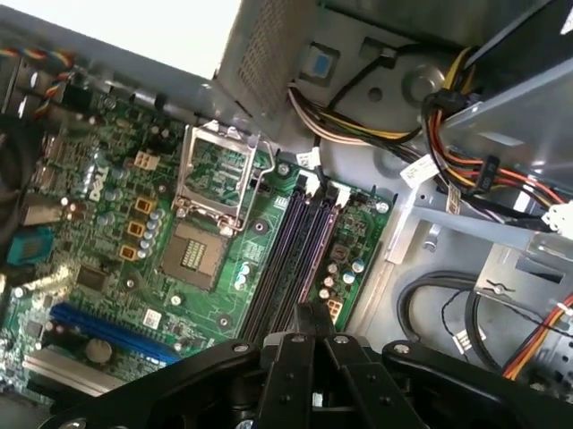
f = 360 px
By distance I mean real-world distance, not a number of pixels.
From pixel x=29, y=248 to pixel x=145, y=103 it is 5.1 in.
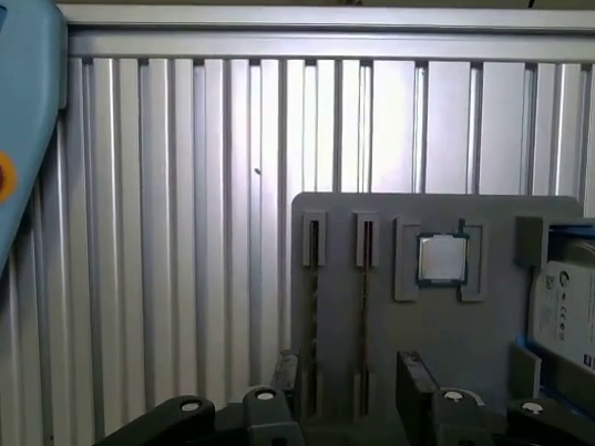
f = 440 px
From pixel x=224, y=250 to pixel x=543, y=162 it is 9.5 in.
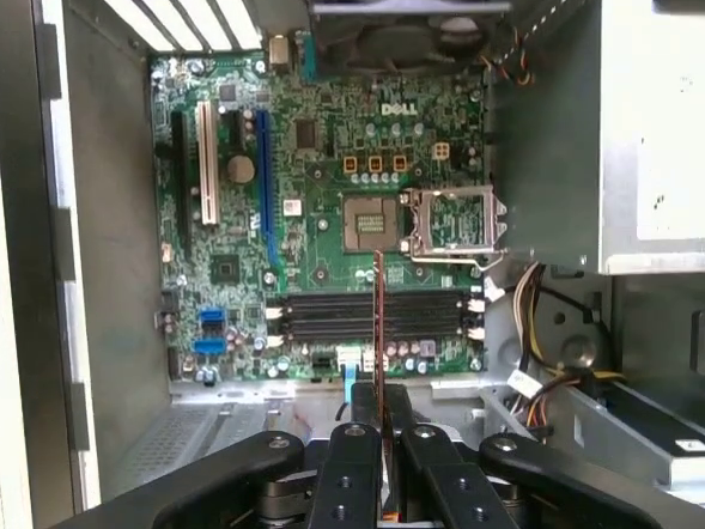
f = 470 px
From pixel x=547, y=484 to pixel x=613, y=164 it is 6.8 in.
